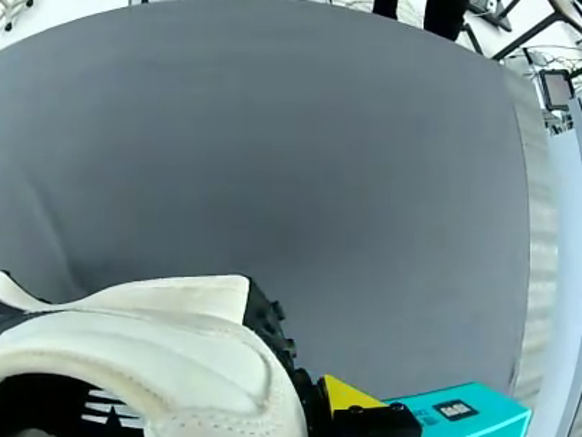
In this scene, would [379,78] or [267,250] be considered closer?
[267,250]

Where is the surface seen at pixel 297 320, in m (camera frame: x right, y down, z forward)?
(0.008, 0.132, 0.377)

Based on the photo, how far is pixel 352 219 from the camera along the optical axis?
15.91 inches

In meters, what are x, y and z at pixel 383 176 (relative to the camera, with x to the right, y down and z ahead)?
(0.132, -0.062, 0.419)

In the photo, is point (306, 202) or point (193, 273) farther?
point (306, 202)

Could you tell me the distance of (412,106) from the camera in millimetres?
444

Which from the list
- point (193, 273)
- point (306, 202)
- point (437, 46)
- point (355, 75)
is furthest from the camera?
point (437, 46)

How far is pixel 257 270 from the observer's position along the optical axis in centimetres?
37.8

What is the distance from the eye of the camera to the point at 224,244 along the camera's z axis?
37.7 centimetres

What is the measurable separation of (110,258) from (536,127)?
845 mm

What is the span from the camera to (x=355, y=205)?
40.7 cm

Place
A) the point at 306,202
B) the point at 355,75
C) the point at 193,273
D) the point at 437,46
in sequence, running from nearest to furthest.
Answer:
the point at 193,273 → the point at 306,202 → the point at 355,75 → the point at 437,46

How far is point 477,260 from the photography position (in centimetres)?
42.8

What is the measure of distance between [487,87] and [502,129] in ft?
0.307

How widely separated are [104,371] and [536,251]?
2.180 ft

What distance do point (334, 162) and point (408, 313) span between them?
23.9 centimetres

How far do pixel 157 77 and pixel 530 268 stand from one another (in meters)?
0.726

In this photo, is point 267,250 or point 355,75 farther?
point 355,75

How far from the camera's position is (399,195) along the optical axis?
16.50 inches

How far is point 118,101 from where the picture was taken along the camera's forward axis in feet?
1.244

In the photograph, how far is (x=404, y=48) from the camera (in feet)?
1.508

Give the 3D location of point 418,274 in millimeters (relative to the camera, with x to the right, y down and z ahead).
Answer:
(185, 78, 409)

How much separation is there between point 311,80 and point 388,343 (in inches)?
15.76
